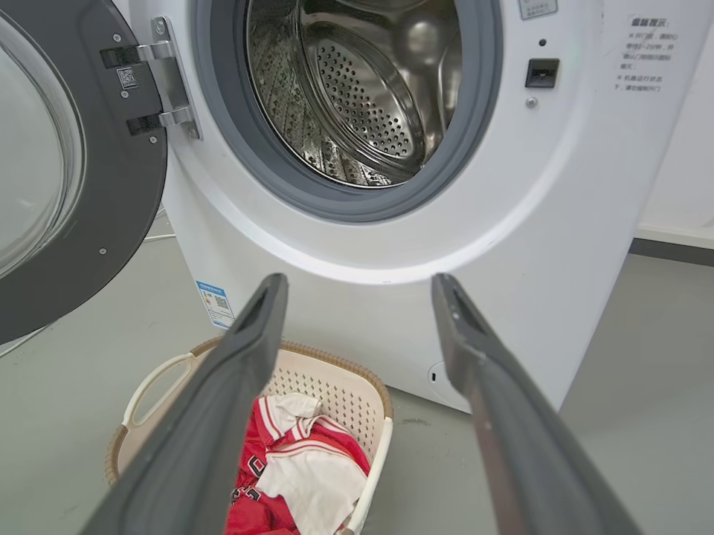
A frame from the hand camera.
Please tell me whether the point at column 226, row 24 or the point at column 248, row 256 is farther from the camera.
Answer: The point at column 248, row 256.
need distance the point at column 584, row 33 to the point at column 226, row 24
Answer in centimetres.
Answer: Around 36.8 centimetres.
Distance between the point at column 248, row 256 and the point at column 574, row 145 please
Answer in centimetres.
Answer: Around 43.9 centimetres.
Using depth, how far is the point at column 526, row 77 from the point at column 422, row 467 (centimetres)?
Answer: Around 49.6 centimetres.
